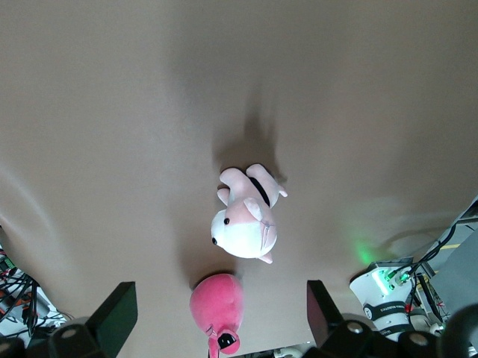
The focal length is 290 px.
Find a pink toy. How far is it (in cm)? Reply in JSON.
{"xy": [243, 229], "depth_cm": 47.7}
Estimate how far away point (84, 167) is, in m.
0.51
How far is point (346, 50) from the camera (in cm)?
44.8
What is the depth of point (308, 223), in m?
0.74
